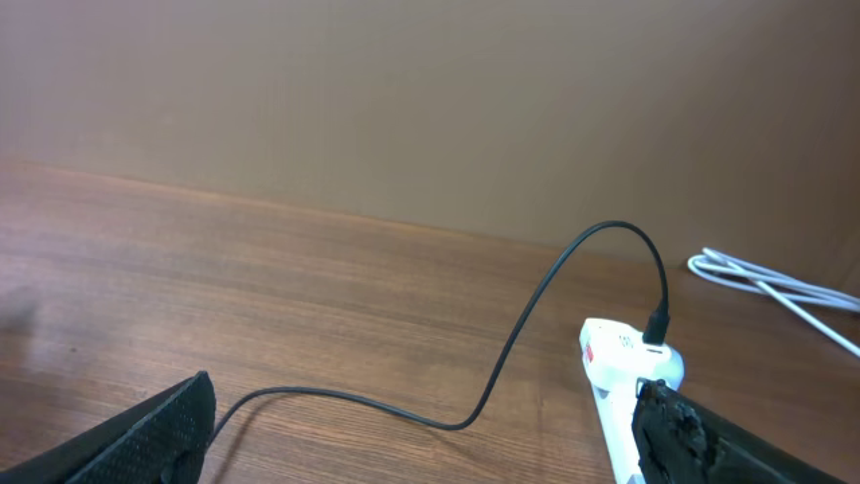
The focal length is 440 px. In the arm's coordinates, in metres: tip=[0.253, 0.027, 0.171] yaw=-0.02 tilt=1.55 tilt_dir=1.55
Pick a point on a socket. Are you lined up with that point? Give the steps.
Socket: pixel (621, 362)
Going straight down, the gripper lands: below the picture
Offset right in the picture ≈ 0.161 m
Offset up in the picture ≈ 0.184 m
Picture right, in the arm's axes = (cos(yaw), sin(yaw)) = (cos(-0.02), sin(-0.02)) = (1.000, -0.020)
Picture up, in the arm's axes = (-sin(yaw), cos(yaw)) = (0.020, 1.000)
Move = offset right × picture right + offset up × picture up = 0.161 × (1.000, -0.020) + 0.184 × (0.020, 1.000) = (0.165, 0.181) m
New position = tip + move = (0.253, 0.027) + (0.165, 0.181) = (0.418, 0.208) m
Distance to move = √(0.165² + 0.181²) = 0.245 m
Lined up (within 0.02 m)? 0.245 ≥ 0.02, so no
